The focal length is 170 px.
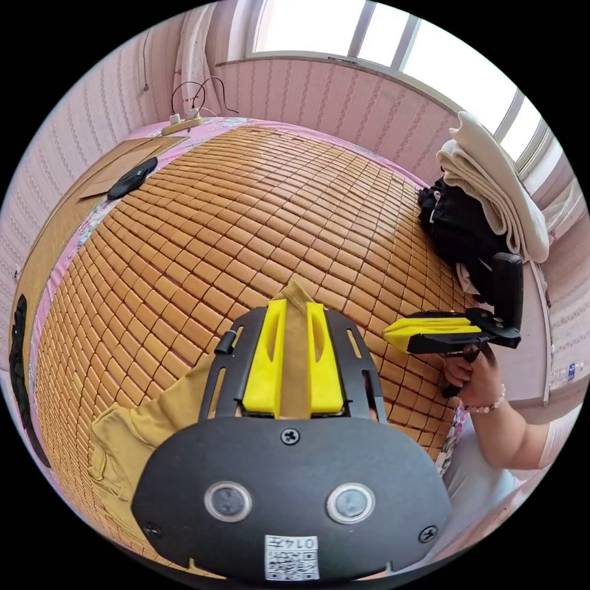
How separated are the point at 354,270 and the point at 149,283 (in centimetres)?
28.4

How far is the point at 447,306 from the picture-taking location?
23.0 cm

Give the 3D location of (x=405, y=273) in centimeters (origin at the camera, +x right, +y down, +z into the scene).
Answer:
(17.0, -4.4, 24.0)

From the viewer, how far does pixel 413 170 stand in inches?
28.88

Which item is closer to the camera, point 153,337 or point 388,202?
point 153,337

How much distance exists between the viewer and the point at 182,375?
0.505ft

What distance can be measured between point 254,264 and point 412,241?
0.282 m

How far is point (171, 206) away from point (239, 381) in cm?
33.7

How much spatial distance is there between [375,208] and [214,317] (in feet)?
1.091

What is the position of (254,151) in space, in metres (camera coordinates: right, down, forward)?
(-0.110, -0.379, 0.332)

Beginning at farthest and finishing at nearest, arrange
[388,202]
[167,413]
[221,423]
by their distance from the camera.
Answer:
[388,202] → [167,413] → [221,423]

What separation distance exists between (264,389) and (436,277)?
328mm

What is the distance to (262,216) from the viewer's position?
0.245 m

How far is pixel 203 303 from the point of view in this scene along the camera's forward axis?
0.186 metres

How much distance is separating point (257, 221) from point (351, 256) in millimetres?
147

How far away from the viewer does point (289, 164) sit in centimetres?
31.5

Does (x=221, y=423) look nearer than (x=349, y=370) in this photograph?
Yes

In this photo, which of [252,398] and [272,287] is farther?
[272,287]

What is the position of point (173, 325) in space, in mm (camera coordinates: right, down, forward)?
(-145, 28, 172)

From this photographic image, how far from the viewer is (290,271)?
0.701ft

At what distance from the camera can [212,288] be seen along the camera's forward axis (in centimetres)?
19.4

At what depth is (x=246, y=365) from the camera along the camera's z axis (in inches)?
2.95

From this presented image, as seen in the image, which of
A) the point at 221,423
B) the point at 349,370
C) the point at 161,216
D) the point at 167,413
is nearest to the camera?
the point at 221,423
